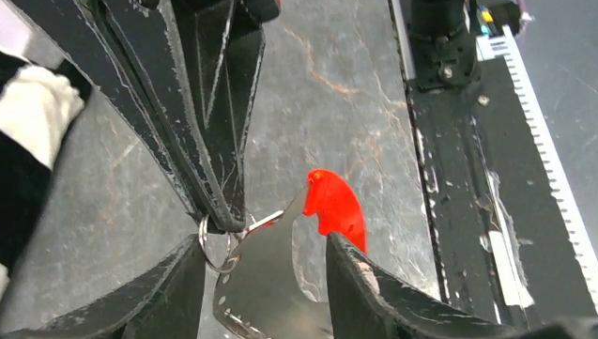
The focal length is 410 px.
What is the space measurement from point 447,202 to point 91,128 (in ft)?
1.719

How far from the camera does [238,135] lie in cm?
15.0

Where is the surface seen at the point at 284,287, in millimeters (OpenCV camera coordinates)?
(-6, 48, 161)

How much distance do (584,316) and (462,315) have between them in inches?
13.63

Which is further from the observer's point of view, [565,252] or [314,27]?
[314,27]

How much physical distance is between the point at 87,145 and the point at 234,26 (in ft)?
1.771

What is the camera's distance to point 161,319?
0.083 m

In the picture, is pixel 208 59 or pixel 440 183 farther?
pixel 440 183

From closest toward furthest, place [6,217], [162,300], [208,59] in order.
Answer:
[162,300] → [208,59] → [6,217]

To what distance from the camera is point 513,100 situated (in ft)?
1.530

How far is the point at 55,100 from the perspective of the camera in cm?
57.6

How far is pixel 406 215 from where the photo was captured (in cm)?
42.8

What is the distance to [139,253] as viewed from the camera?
47.9 centimetres

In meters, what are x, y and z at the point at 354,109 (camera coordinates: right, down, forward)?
(0.068, -0.074, 0.516)

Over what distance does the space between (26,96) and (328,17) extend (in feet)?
1.444

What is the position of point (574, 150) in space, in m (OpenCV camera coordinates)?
(0.272, -0.018, 0.422)

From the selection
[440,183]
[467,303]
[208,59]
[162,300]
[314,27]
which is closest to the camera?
[162,300]

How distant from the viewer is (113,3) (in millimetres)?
103

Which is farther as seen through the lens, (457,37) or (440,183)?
(457,37)

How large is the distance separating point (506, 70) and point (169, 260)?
0.485m

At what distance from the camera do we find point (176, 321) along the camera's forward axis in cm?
9.6

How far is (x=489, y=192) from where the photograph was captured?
419mm

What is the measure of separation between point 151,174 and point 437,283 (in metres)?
0.378
